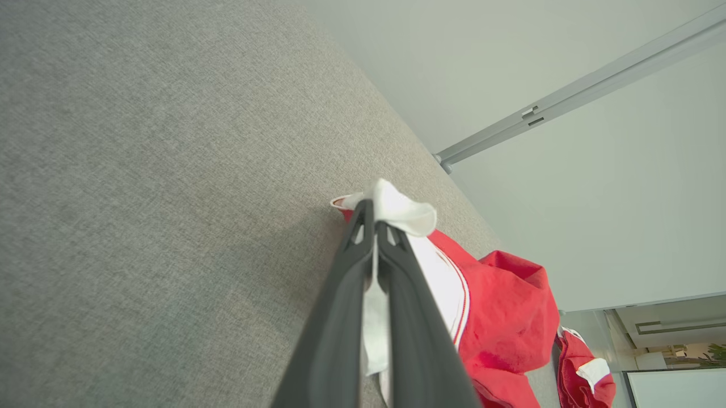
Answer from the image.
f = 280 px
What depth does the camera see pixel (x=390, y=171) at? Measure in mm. 300 millimetres
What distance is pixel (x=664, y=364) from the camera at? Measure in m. 2.967 metres
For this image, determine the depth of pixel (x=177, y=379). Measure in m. 0.126 metres
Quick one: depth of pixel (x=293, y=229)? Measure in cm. 19.1 centimetres
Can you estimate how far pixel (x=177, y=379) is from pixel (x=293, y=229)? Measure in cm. 10.0 centimetres
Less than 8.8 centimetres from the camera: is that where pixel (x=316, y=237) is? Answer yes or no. No
